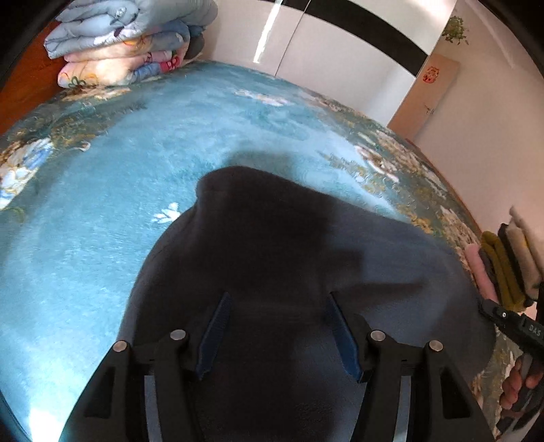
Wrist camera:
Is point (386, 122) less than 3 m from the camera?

Yes

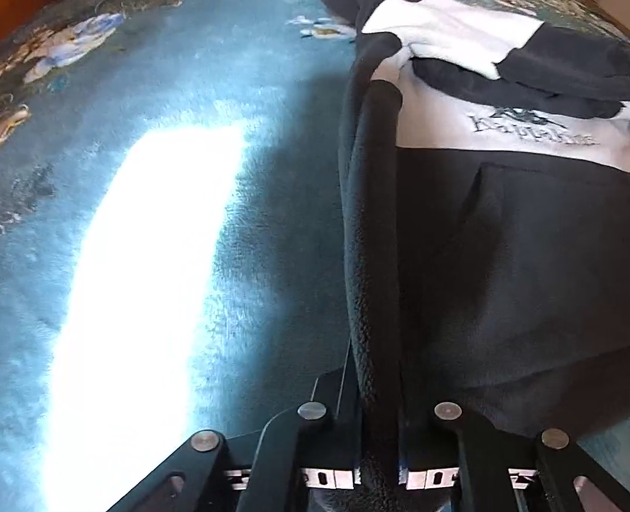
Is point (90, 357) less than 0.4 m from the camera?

Yes

